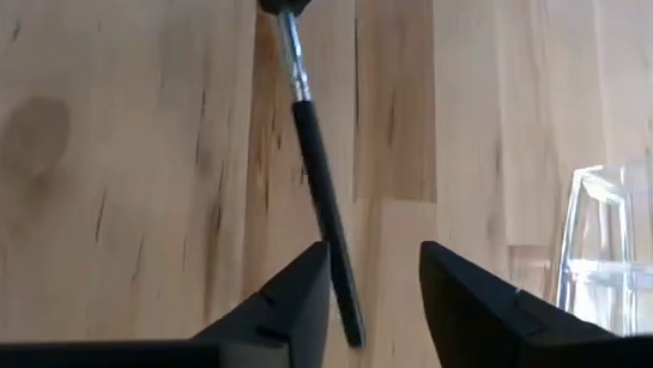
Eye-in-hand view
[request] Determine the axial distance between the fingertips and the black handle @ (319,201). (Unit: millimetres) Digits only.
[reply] 22
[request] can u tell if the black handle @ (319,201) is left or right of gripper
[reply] left
